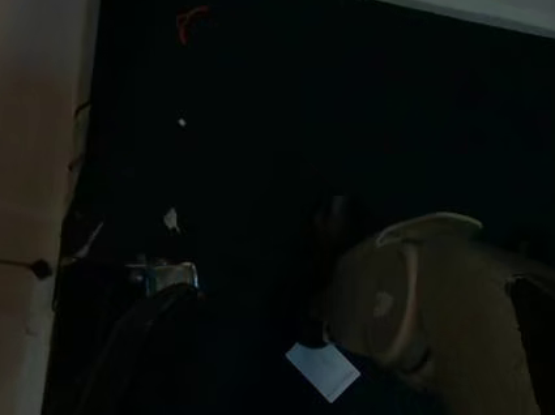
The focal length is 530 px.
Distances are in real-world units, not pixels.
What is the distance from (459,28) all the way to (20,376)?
2.330 feet

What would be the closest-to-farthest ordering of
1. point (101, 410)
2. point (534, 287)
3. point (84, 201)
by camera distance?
point (101, 410)
point (534, 287)
point (84, 201)

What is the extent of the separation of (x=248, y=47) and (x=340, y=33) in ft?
0.379

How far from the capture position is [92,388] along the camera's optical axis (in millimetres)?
76

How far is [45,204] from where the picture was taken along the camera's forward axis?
0.647 meters

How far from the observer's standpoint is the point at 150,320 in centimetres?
8.9

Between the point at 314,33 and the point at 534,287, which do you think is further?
the point at 314,33

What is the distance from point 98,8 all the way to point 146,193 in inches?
8.87

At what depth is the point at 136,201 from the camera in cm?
63.7

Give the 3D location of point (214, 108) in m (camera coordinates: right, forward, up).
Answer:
(-0.074, 0.645, 0.120)

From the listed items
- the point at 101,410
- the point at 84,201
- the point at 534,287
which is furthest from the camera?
the point at 84,201

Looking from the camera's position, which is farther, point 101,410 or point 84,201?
point 84,201

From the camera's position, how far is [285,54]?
0.648m

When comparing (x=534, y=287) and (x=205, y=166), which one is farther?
(x=205, y=166)

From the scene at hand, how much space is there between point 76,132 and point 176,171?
0.129 m

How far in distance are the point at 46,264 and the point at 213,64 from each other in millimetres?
318

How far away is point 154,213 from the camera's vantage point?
0.641 m

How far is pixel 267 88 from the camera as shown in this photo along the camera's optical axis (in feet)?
2.138

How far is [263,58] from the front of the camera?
0.647m

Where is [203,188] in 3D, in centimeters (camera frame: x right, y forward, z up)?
(-8.8, 64.3, 2.3)

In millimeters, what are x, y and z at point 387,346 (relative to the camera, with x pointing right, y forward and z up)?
(63, 292, -78)

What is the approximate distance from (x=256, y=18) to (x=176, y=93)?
0.133 m

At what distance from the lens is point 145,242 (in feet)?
2.099
